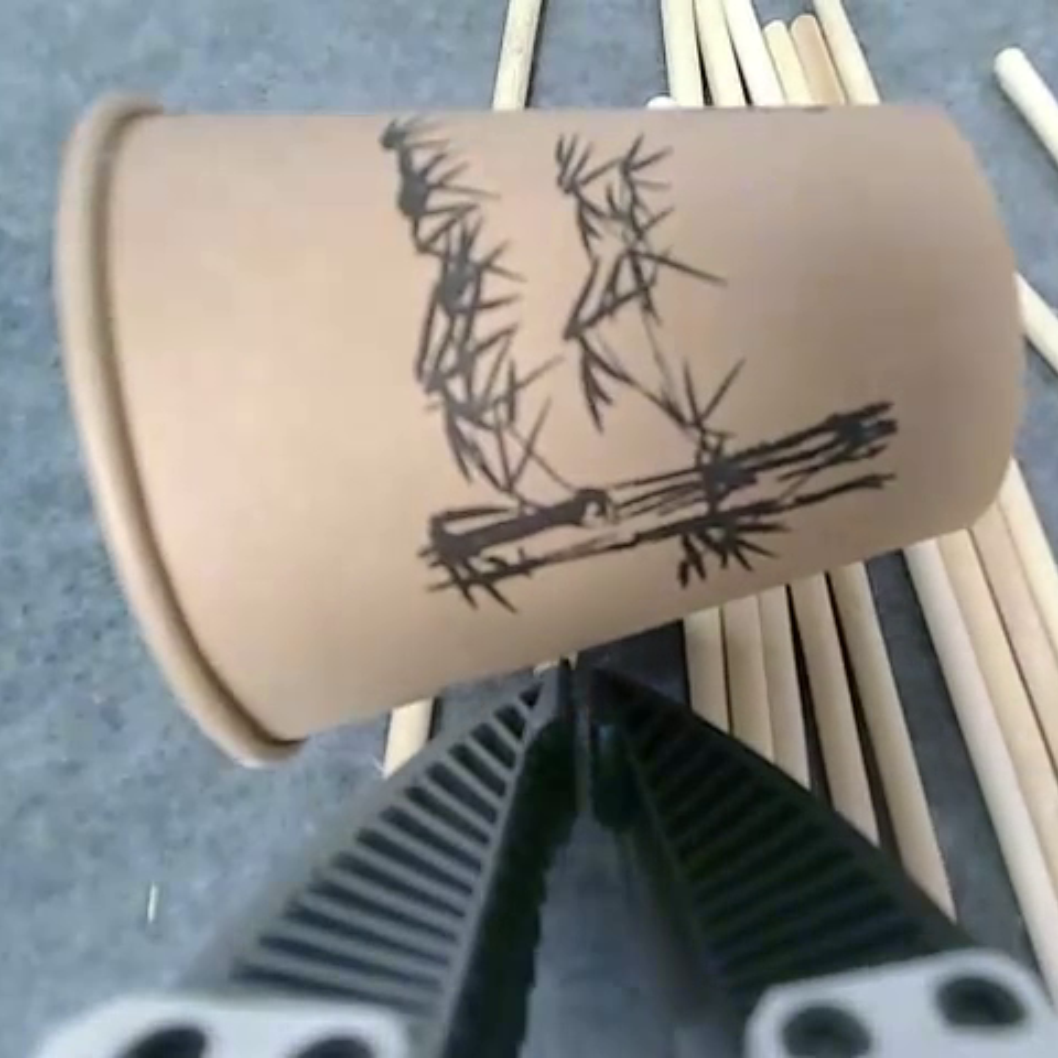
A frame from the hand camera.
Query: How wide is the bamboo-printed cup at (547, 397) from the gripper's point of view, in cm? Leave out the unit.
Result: 4.8
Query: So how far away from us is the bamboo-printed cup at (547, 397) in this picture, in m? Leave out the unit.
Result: 0.076
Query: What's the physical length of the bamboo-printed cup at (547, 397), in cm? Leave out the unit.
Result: 8.1
